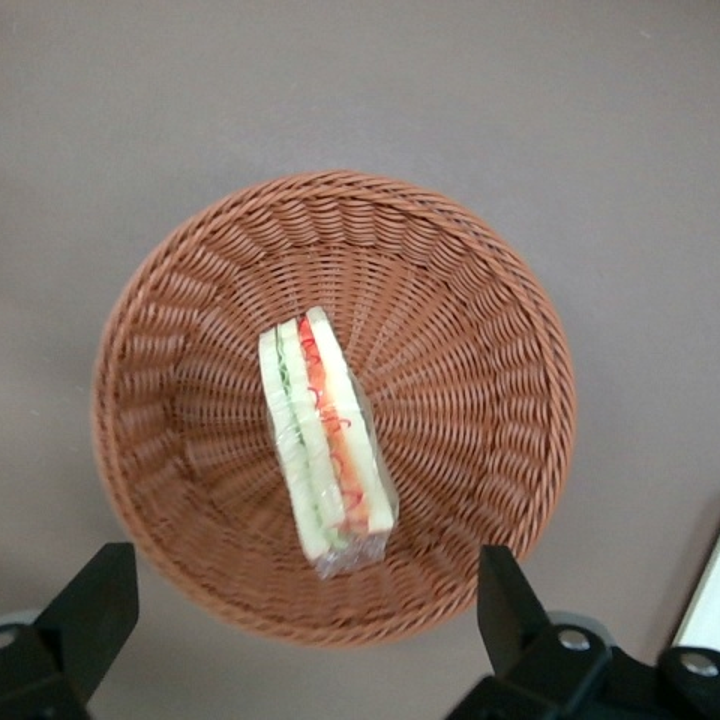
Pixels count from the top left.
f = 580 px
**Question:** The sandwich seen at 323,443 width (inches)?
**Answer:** Roughly 2.1 inches.

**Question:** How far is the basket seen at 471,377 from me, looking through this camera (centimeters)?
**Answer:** About 39.0 centimeters.

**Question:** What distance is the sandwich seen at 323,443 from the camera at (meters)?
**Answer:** About 0.304 meters from the camera.

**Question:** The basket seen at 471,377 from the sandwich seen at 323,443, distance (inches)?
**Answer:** Around 5.2 inches.

